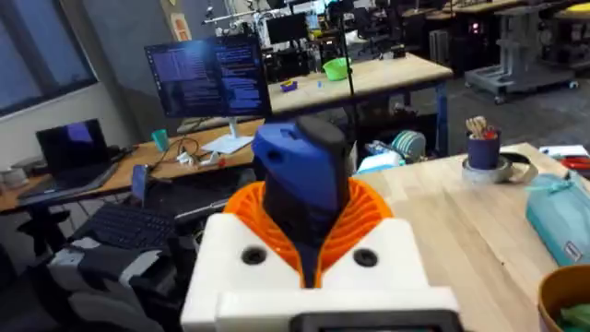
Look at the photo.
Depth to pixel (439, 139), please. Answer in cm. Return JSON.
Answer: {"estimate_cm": 222.5}
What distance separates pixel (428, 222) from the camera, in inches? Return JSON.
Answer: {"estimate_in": 26.8}
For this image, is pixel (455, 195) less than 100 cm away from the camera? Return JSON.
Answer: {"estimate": true}
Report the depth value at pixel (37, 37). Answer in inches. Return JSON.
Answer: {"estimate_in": 95.6}
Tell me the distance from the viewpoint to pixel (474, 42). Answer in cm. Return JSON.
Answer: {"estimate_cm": 416.6}
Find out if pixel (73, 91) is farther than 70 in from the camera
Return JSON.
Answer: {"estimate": true}
